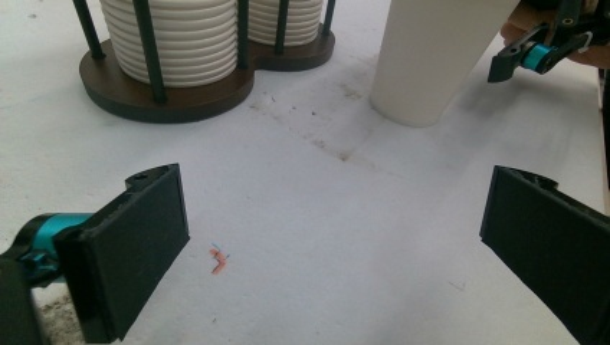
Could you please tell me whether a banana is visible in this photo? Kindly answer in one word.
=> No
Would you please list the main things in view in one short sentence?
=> There are stacks of white round-rimmed items in a dark holder, a white cup, and black gripper jaws on a white surface.
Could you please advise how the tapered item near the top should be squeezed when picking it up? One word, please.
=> Gently
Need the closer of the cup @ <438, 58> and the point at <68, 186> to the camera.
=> The point at <68, 186>.
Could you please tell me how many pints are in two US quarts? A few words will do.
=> Four US pints
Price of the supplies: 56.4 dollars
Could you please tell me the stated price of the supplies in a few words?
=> 56.4 dollars
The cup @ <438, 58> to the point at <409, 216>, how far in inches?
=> Roughly 3.7 in.
